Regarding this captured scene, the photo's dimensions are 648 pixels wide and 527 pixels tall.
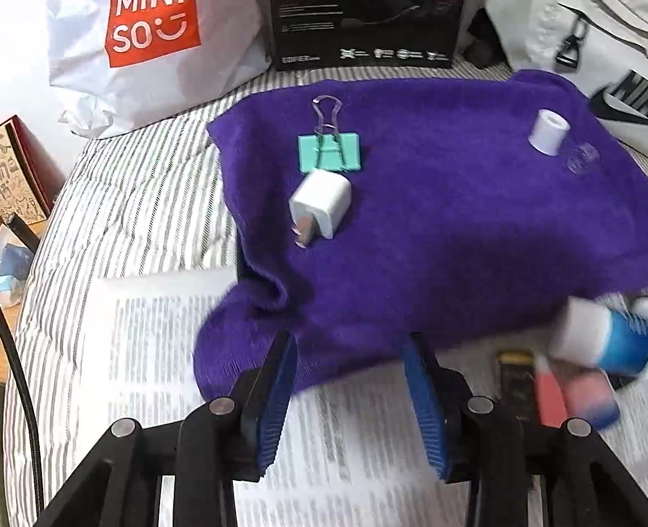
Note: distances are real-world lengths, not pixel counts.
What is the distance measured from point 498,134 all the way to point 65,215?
1.315 ft

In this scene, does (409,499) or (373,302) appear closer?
(409,499)

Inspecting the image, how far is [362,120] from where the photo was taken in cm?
25.9

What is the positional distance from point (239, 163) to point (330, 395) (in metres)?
0.15

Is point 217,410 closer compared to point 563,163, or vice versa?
point 217,410

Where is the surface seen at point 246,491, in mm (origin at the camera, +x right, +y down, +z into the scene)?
(-40, 111, 136)

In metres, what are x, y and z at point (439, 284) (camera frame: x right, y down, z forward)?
(0.065, 0.012, 0.186)

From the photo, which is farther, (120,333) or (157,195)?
(157,195)

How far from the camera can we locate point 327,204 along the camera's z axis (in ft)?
0.62

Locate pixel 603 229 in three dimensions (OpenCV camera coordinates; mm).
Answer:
(218, -26, 199)

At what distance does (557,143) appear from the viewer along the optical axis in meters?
0.23

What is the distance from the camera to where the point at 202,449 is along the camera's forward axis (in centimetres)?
6.4

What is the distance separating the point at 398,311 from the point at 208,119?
0.26 metres

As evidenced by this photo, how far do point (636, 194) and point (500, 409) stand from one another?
278 mm

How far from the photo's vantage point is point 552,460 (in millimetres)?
57

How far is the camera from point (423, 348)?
102 millimetres

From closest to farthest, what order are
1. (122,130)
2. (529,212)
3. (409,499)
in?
(409,499)
(529,212)
(122,130)

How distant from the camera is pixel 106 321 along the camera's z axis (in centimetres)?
18.4

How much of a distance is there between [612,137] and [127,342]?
1.402ft

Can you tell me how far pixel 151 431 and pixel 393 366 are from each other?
12.5 centimetres

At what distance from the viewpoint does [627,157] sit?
0.20m

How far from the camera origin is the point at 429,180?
229mm

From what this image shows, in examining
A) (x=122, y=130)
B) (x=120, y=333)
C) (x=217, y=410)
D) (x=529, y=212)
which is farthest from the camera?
(x=122, y=130)
